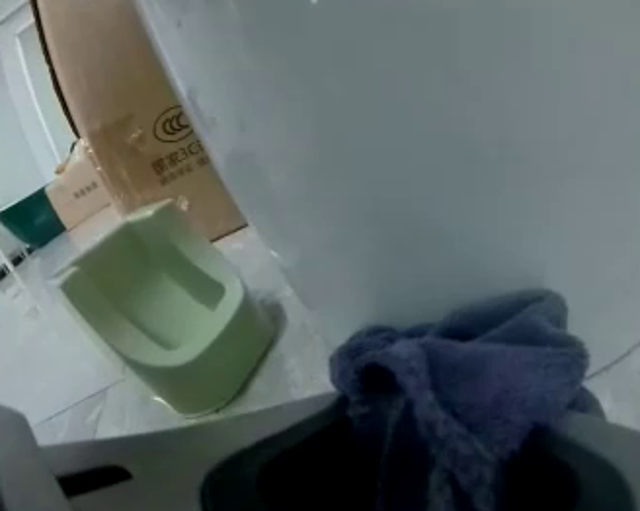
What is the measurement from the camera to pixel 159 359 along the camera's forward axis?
0.579 feet

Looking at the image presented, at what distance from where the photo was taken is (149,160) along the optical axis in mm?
399

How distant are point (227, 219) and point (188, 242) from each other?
0.24m

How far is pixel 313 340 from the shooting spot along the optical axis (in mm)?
210

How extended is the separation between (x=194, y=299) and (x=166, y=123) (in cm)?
26.7

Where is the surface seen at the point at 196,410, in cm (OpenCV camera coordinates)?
(-8.7, 10.1, 19.0)

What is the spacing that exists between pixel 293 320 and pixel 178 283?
98 millimetres

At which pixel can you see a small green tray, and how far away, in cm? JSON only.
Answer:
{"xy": [159, 305], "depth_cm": 23.5}

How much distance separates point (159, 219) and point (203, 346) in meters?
0.09

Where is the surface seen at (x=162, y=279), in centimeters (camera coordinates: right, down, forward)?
(-12.8, 1.9, 24.2)

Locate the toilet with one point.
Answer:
[430,51]

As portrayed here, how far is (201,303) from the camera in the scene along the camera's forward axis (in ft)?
0.81

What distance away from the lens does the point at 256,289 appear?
0.973 feet

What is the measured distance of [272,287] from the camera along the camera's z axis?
0.29 m

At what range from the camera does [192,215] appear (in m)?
0.45

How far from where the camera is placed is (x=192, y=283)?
0.24 metres
